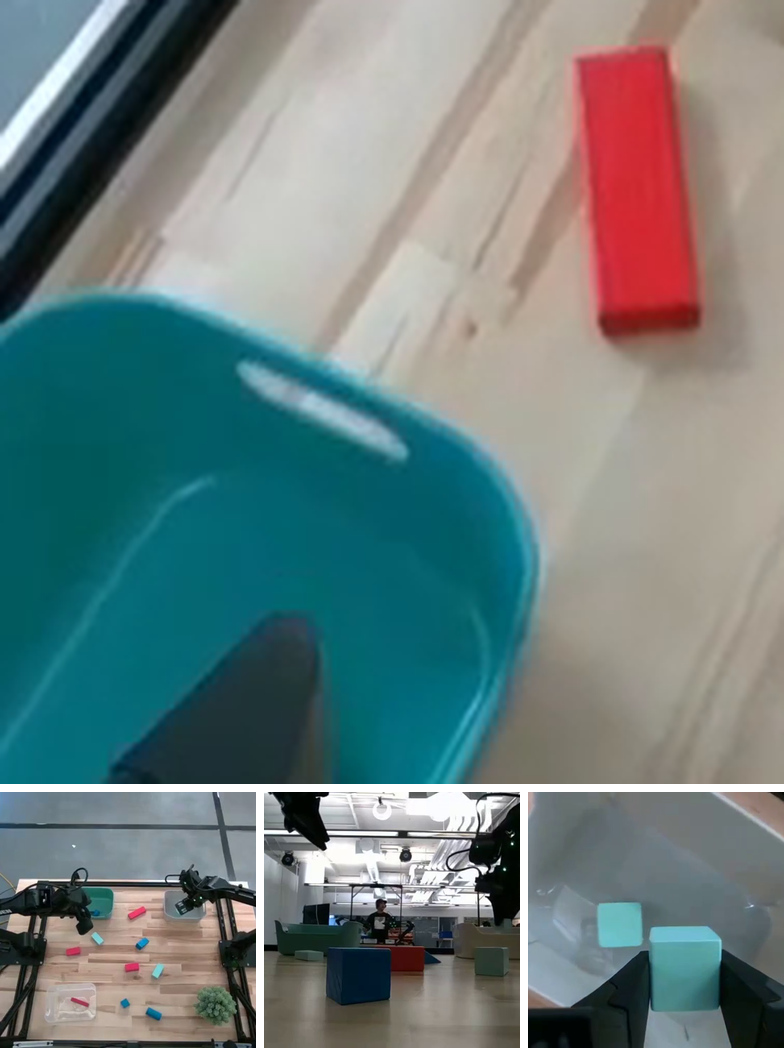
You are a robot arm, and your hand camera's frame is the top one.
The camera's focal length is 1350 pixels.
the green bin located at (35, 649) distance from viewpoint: 37.2 cm
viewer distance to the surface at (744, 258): 38.8 cm
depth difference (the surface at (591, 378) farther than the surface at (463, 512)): 6.4 cm
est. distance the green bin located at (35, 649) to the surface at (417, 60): 21.6 cm
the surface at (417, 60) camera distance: 44.4 cm
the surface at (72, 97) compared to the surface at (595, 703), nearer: the surface at (595, 703)
